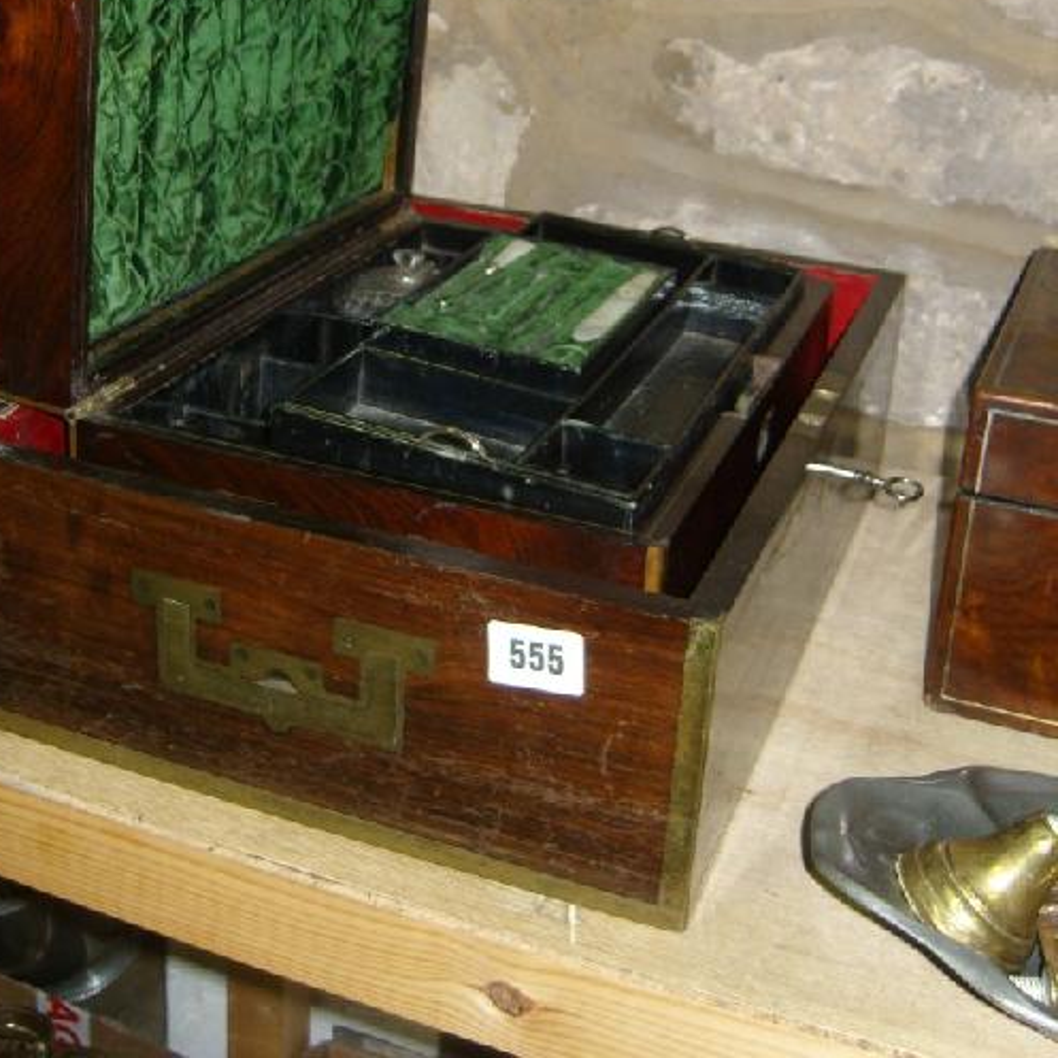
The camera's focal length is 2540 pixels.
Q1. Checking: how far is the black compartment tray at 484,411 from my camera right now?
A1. ~95.2 centimetres

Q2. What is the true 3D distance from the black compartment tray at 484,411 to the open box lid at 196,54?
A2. ~17.1 centimetres

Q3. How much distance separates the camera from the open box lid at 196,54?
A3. ~92.9 centimetres

